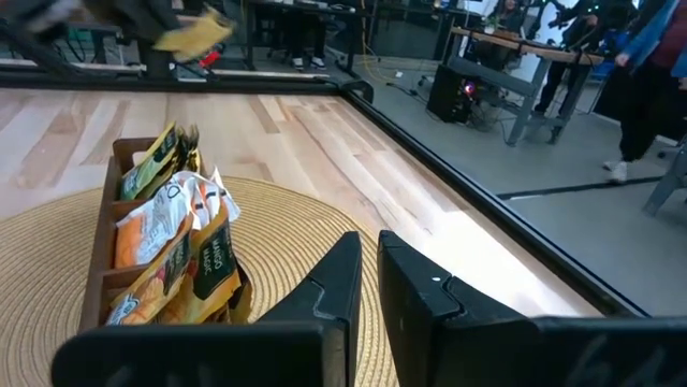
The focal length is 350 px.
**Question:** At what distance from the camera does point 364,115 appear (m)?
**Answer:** 0.677 meters

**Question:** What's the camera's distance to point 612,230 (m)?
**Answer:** 2.102 meters

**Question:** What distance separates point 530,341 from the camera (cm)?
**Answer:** 3.5 centimeters

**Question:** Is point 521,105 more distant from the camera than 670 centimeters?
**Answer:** no

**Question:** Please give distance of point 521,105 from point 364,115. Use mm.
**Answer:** 3063 millimeters

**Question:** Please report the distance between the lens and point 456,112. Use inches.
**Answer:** 132.8 inches

